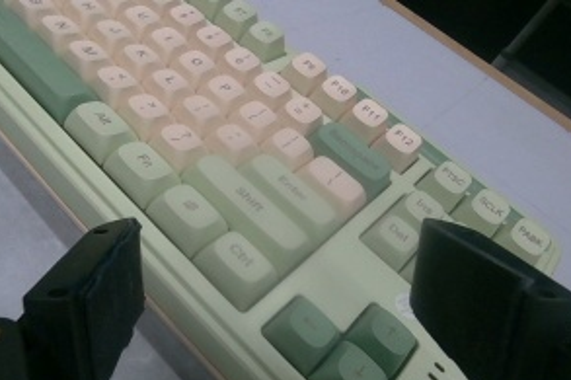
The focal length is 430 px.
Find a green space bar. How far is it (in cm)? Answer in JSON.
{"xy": [0, 30], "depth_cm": 16.3}
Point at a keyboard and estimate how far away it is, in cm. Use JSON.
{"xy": [191, 129], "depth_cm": 16.4}
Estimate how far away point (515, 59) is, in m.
1.398
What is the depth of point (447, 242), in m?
0.086
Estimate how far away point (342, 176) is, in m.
0.167
